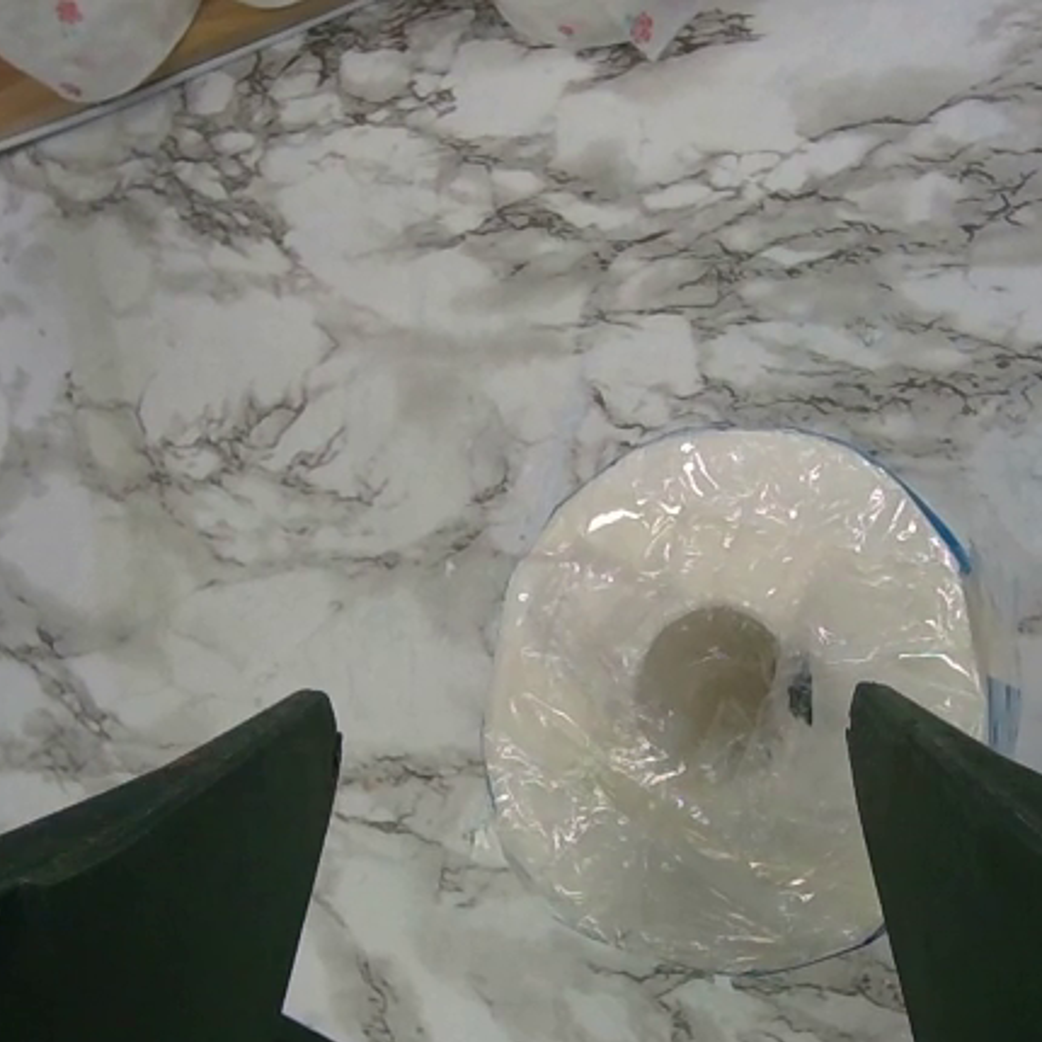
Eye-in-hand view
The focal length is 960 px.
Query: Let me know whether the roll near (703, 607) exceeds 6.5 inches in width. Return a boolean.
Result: false
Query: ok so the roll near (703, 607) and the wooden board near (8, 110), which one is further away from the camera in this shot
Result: the wooden board
